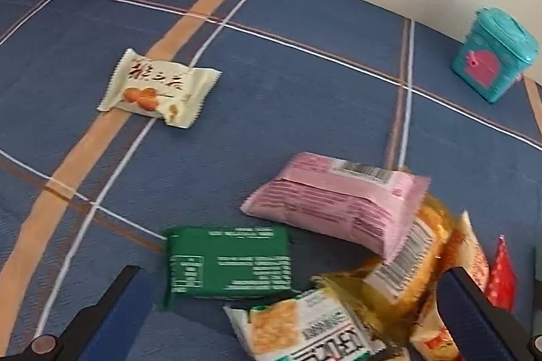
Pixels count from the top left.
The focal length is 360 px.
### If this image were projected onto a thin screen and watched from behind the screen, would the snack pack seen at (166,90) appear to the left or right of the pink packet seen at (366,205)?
right

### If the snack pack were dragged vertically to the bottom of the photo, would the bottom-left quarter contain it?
yes

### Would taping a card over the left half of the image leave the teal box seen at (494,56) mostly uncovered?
yes

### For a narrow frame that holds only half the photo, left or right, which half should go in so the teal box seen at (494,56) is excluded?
left

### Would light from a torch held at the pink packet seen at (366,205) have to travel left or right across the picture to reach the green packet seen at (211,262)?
left

